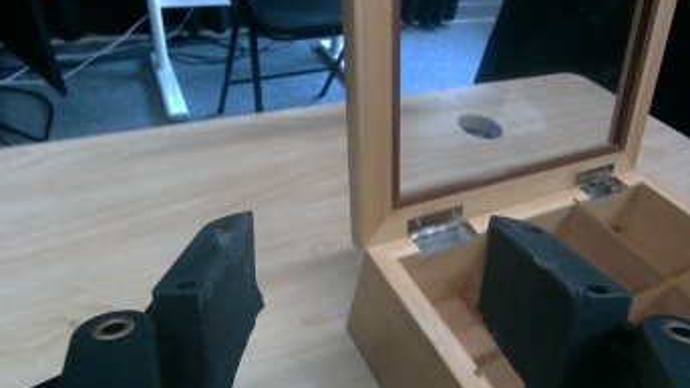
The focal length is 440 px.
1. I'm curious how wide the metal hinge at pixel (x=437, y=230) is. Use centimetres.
2.0
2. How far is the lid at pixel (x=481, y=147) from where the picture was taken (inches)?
10.1
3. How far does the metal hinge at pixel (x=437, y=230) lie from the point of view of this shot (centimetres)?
24.2
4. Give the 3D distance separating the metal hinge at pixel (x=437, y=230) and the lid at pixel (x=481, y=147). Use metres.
0.059
